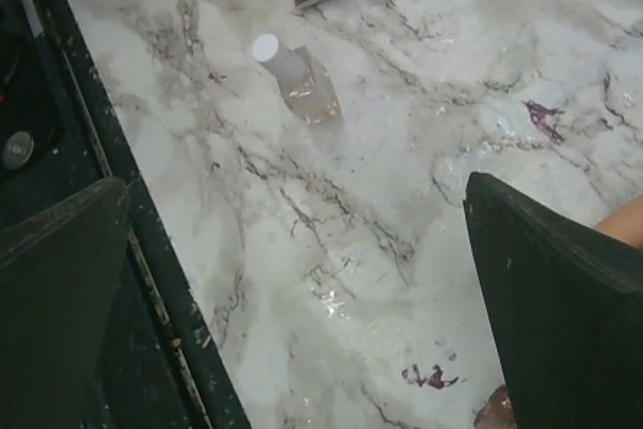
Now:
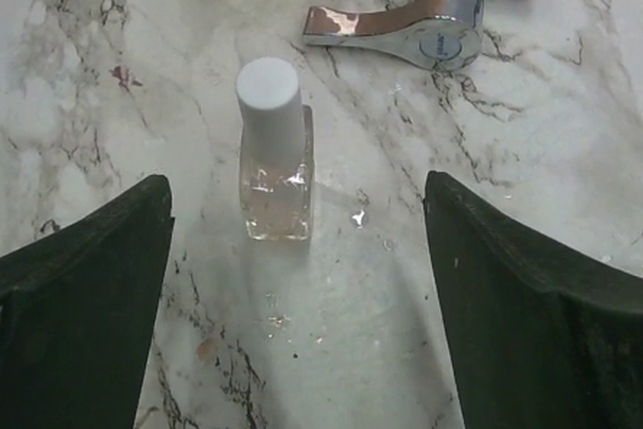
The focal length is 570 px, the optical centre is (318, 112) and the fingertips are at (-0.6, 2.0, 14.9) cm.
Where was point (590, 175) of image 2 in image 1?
[485, 5]
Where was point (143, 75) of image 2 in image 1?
[225, 71]
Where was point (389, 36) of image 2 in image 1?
out of view
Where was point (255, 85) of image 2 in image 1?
[260, 51]
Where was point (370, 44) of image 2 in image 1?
out of view
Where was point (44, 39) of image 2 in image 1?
[167, 77]
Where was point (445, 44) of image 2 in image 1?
out of view
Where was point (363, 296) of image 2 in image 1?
[377, 128]
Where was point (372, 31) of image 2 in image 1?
out of view
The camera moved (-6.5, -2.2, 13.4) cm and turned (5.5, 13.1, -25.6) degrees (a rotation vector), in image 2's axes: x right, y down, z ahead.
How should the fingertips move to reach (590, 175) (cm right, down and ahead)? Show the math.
Match in image 1: (485, 5)
Lens distortion: small
With the camera's turn undone = (485, 5) rotated by (-5.5, -13.1, 25.6) degrees = (370, 113)
Shift in x = 370 - 590 = -220 px
Pixels from centre = 370 - 318 = 52 px
Depth = (focal length * move right - pixels from centre * move ahead) / shift = (570 * (-6.5) - 52 * 13.4) / (-220) = (-3705 - 696.8) / (-220) = -4401.8 / (-220) = 20.0 cm
Right of the camera = (x - centre x) * depth / focal length = (590 - 318) * 20.0 / 570 = 9.5 cm
Down from the camera = (y - centre y) * depth / focal length = (175 - 112) * 20.0 / 570 = 2.2 cm
From the fingertips = (right, down, depth) - fingertips = (9.5, 2.2, 20.0) - (-0.6, 2.0, 14.9) = (10.1, 0.2, 5.1) cm
Between the fingers? no
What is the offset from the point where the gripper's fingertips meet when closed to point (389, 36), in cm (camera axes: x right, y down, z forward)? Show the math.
Match in image 1: out of view, so can't triangulate
Estimated depth ≈ 20.9 cm
Right of the camera = (x - centre x) * depth / focal length = (389 - 318) * 20.9 / 570 = 2.6 cm
Down from the camera = (y - centre y) * depth / focal length = (36 - 112) * 20.9 / 570 = -2.8 cm
From the fingertips = (right, down, depth) - fingertips = (2.6, -2.8, 20.9) - (-0.6, 2.0, 14.9) = (3.2, -4.8, 6.0) cm
Between the fingers? no
